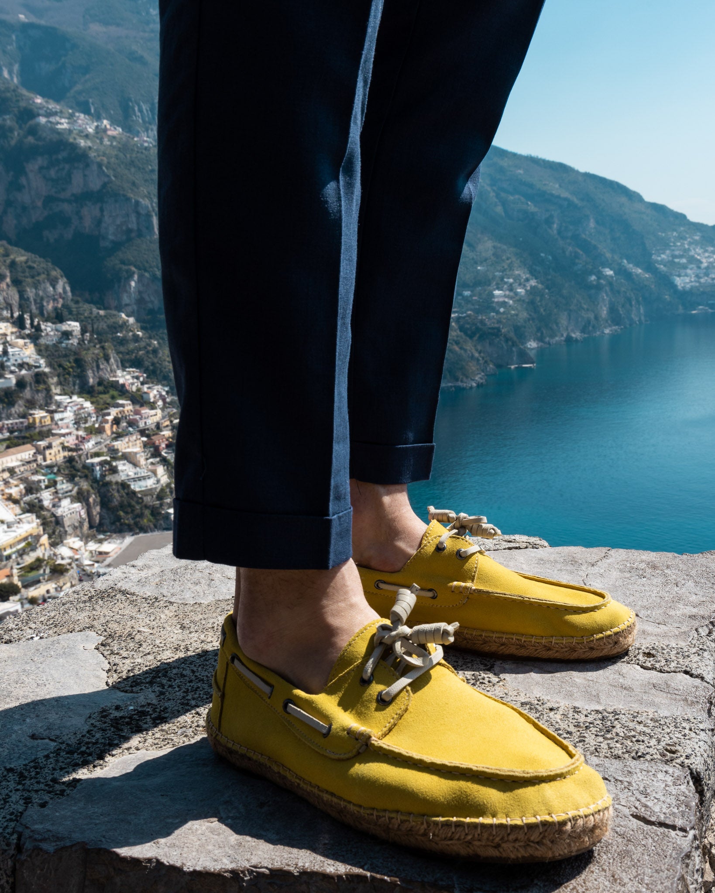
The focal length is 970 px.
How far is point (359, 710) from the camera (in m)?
0.667
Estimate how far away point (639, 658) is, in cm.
91.3
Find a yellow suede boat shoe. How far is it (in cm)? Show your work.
Location: (410, 750)
Endpoints: (214, 679), (607, 818)
Apparent span = √((607 − 214)² + (818 − 679)²) = 417 px
Physical span ≈ 28.0 cm
Depth = focal length × physical span ÷ apparent span = 970 × 28.0 ÷ 417 = 65.1 cm
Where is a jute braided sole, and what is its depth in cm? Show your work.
Location: (439, 829)
Endpoints: (210, 743), (586, 850)
Apparent span = √((586 − 210)² + (850 − 743)²) = 391 px
Physical span ≈ 24.5 cm
Depth = focal length × physical span ÷ apparent span = 970 × 24.5 ÷ 391 = 60.8 cm
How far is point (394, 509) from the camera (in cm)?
91.4
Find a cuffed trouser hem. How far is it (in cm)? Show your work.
Location: (259, 538)
Endpoints: (173, 531), (350, 546)
Apparent span = √((350 − 173)² + (546 − 531)²) = 178 px
Physical span ≈ 12.1 cm
Depth = focal length × physical span ÷ apparent span = 970 × 12.1 ÷ 178 = 65.9 cm
